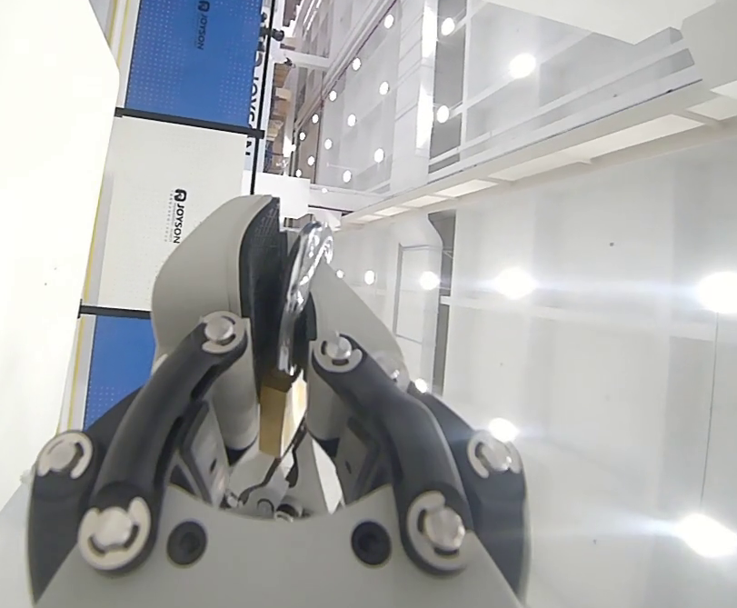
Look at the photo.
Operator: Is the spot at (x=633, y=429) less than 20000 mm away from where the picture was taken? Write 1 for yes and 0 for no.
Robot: 1
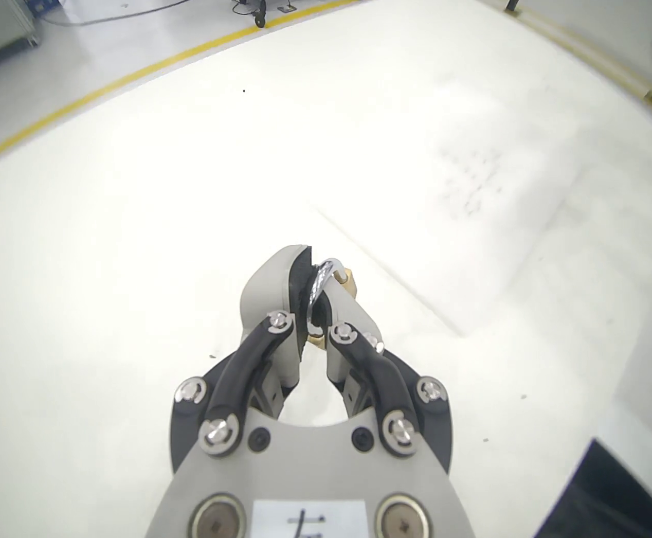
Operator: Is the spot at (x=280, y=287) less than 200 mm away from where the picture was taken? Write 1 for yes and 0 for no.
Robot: 1
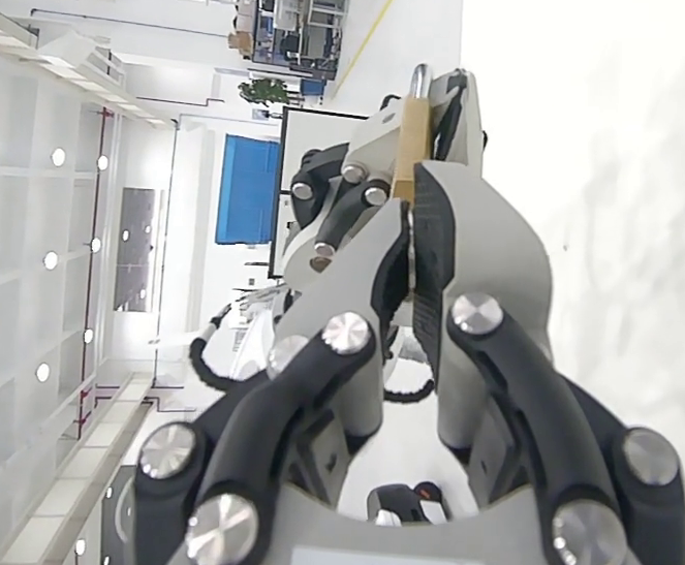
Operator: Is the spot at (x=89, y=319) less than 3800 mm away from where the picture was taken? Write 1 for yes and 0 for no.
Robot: 0
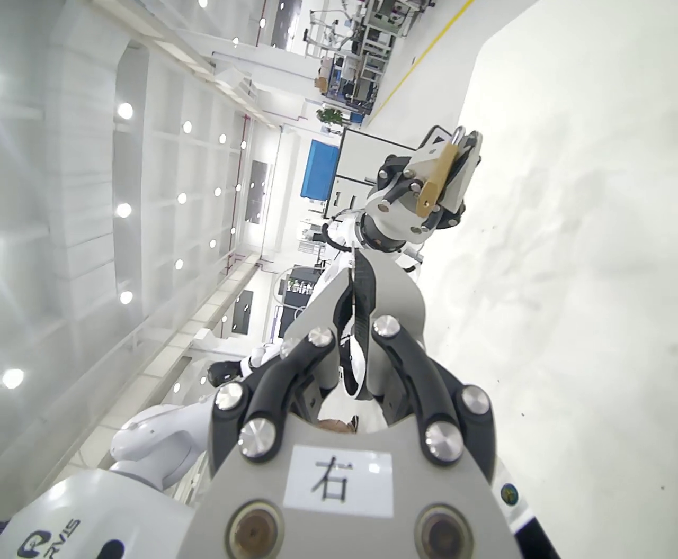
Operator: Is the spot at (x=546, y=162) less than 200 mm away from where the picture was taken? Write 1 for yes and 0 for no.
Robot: 0
